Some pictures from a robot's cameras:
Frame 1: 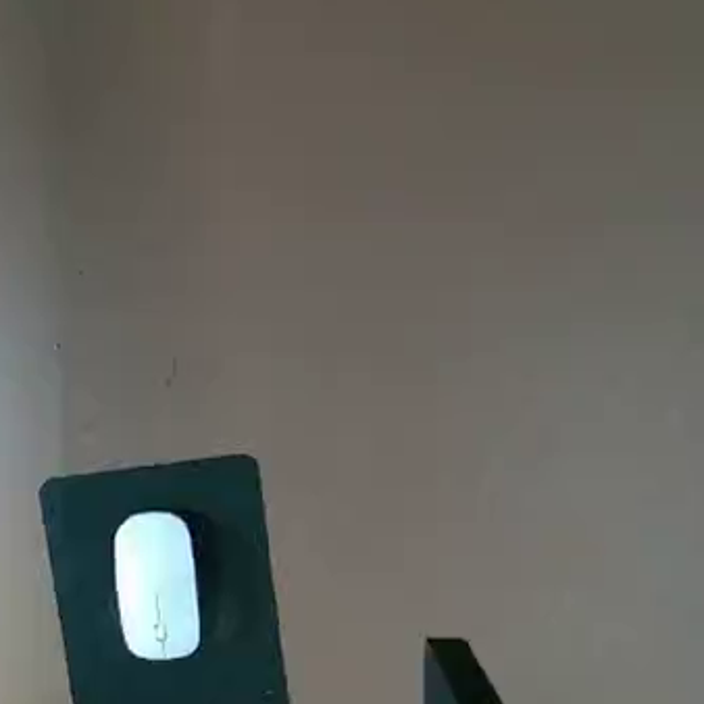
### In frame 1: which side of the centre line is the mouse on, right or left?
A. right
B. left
B

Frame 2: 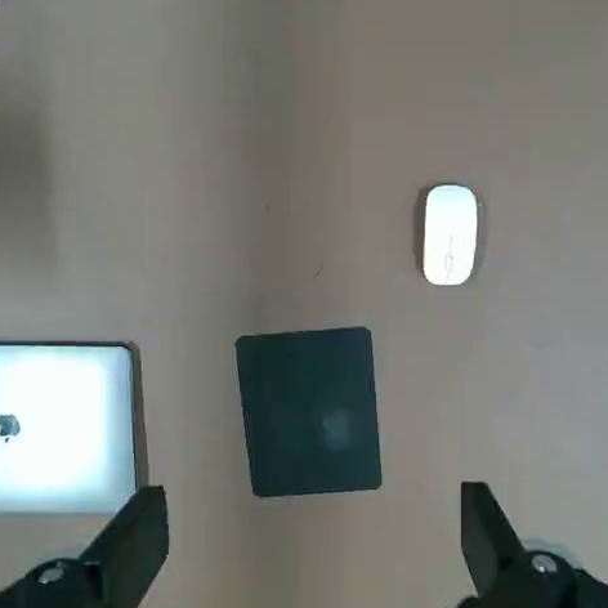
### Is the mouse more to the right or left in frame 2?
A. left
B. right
B

